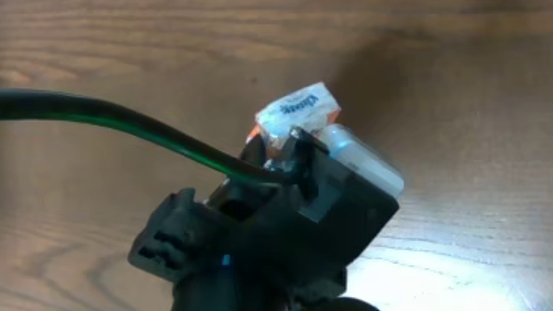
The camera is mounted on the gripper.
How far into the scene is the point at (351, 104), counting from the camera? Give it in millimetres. About 405 millimetres.
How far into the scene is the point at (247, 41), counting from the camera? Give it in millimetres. About 449 millimetres.
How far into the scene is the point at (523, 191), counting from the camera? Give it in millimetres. About 344 millimetres.
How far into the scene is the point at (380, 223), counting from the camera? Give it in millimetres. About 215 millimetres.
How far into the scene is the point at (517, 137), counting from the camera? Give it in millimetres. About 345 millimetres.
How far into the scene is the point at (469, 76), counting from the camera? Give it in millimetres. About 359 millimetres.
